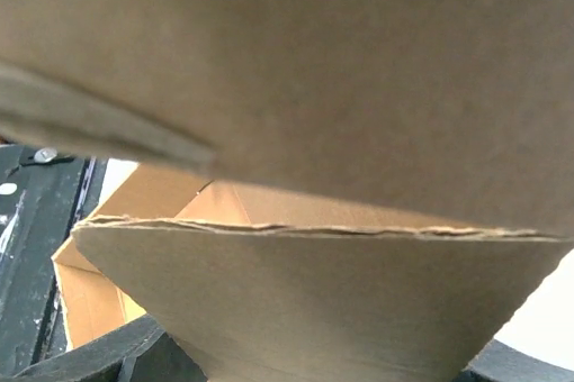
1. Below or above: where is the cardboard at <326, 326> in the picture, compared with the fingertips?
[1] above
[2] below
2
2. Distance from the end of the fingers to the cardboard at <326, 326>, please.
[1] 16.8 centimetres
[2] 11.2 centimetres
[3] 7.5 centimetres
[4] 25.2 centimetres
3
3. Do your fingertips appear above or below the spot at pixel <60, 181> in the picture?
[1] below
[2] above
1
